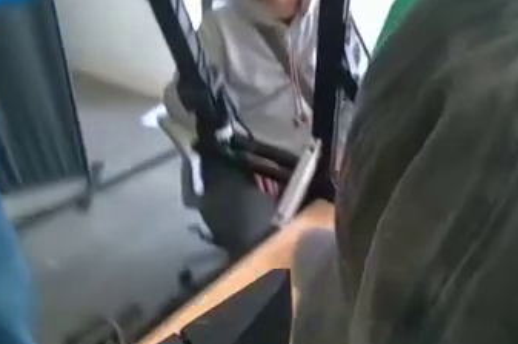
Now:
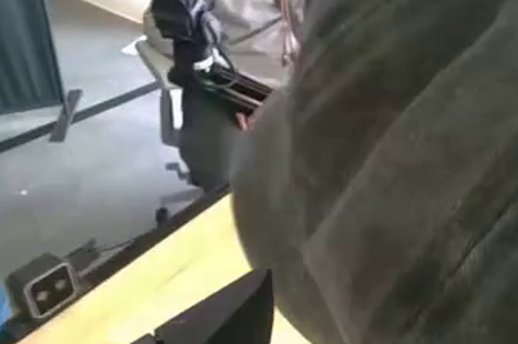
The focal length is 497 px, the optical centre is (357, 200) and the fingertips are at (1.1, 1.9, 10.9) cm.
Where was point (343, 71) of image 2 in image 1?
[367, 169]
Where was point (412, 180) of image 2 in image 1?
[405, 236]
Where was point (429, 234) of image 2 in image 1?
[417, 275]
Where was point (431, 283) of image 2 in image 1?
[420, 315]
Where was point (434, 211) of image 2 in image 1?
[420, 256]
